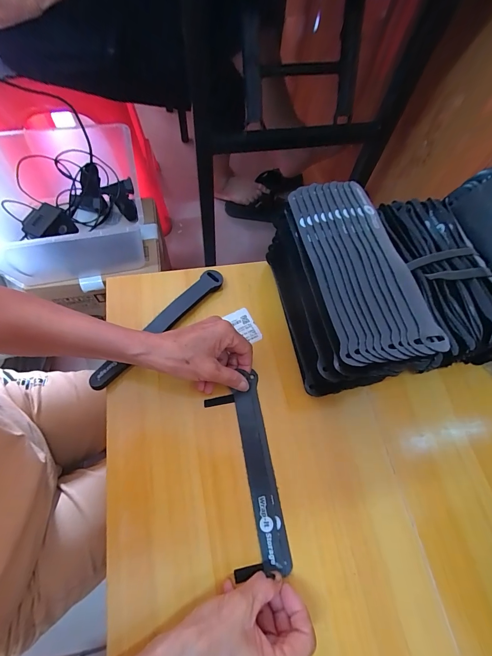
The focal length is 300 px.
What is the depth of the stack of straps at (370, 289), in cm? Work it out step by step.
Edges: (318, 184), (374, 383)
Real size: about 22.7 cm
Size in pixels = sqrt((374 - 318)^2 + (383 - 184)^2) = 207 px
Depth = focal length * real size / size in pixels = 300 * 22.7 / 207 = 32.9 cm
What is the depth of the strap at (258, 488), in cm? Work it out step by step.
Edges: (242, 371), (277, 573)
Real size: about 21.3 cm
Size in pixels = sqrt((277 - 242)^2 + (573 - 371)^2) = 205 px
Depth = focal length * real size / size in pixels = 300 * 21.3 / 205 = 31.2 cm
